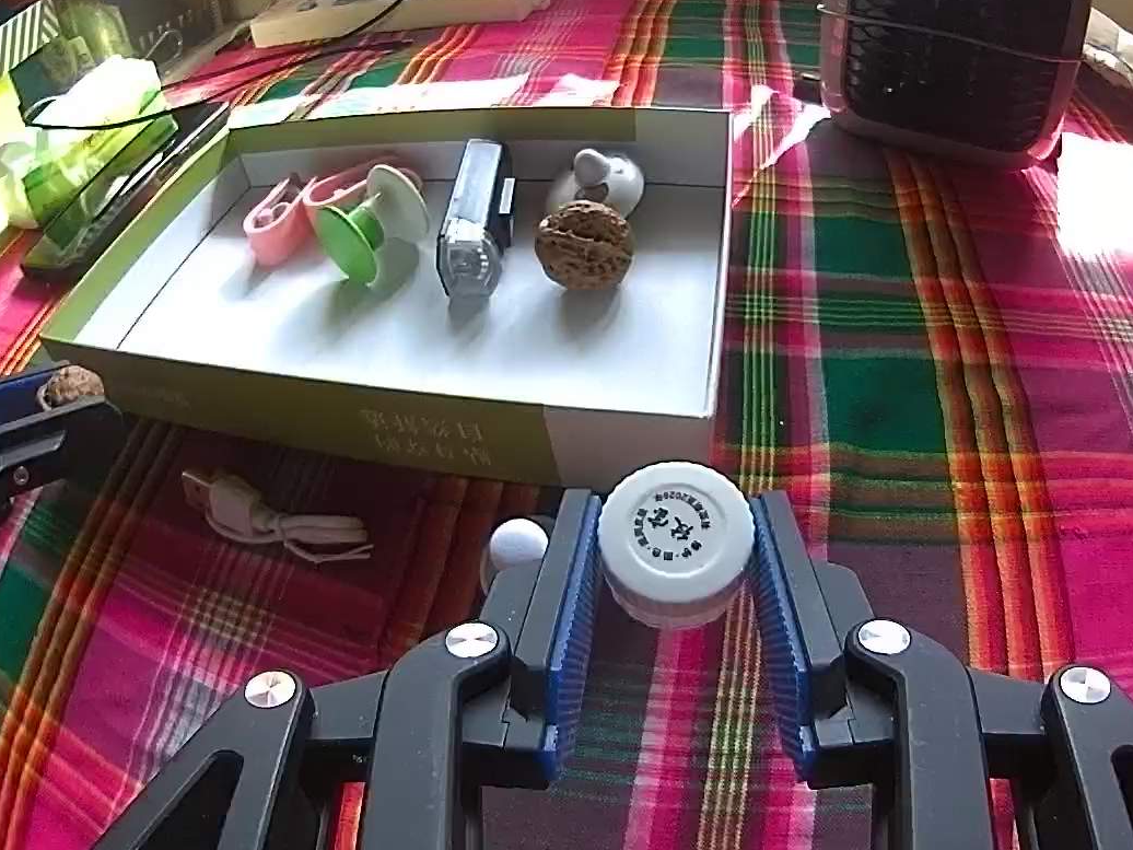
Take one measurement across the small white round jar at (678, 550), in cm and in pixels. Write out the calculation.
Physical size ≈ 2.9 cm
Endpoints: (671, 461), (684, 627)
Apparent size = √((684 - 671)² + (627 - 461)²) = 167 px
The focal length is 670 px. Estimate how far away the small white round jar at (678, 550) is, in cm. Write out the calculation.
Depth = focal length · physical size / apparent size = 670 · 2.9 / 167 = 11.6 cm
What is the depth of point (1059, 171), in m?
0.290
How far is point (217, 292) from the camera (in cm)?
23.1
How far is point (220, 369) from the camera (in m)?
0.154
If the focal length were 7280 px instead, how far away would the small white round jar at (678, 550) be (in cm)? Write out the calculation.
Depth = focal length · physical size / apparent size = 7280 · 2.9 / 167 = 126.4 cm
